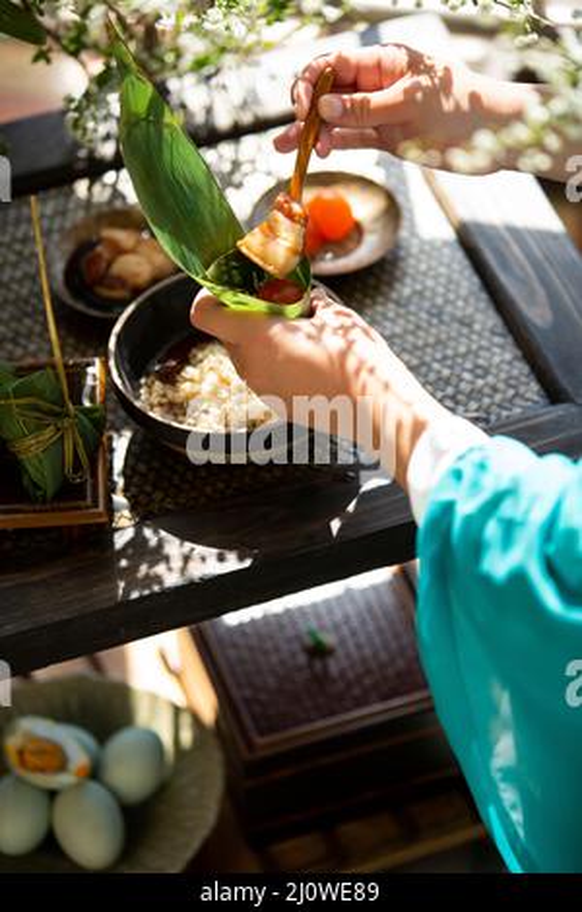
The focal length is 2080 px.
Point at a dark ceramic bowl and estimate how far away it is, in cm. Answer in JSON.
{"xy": [150, 352], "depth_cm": 178.9}
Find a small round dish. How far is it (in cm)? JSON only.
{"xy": [363, 210], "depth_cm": 191.7}
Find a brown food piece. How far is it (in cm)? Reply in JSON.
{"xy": [278, 237], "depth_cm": 156.6}
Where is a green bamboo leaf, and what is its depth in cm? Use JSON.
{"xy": [171, 177], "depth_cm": 162.8}
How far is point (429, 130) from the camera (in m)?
1.72
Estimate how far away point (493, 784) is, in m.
1.55
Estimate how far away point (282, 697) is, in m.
2.08
